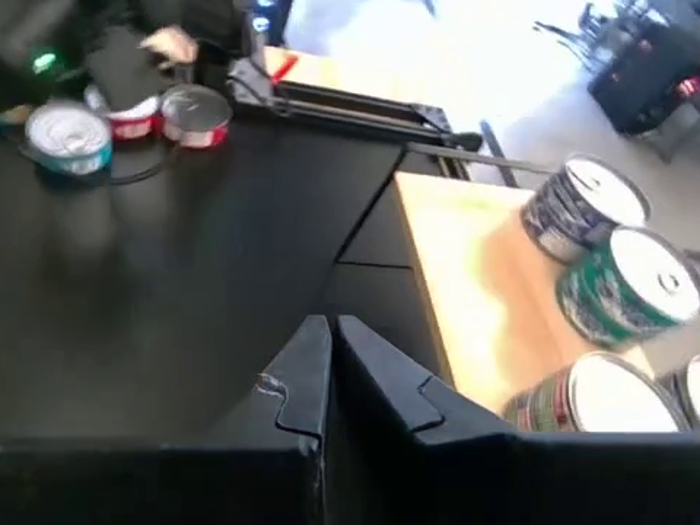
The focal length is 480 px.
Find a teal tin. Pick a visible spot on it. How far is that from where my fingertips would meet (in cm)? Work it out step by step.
Where the fingertips would meet: at (341, 343), depth ~ 10.9 cm
Teal tin: at (633, 289), depth ~ 35.4 cm
Forward = object depth - fingertip depth = 35.4 - 10.9 = 24.5 cm
Right of the fingertips ~ 24.4 cm
Down from the fingertips ~ 0.2 cm
Distance = sqrt(forward**2 + right**2 + down**2) = sqrt(24.5**2 + 24.4**2 + 0.2**2) = 34.6 cm
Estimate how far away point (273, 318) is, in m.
0.494
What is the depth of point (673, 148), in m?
2.892
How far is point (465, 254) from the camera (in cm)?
41.6
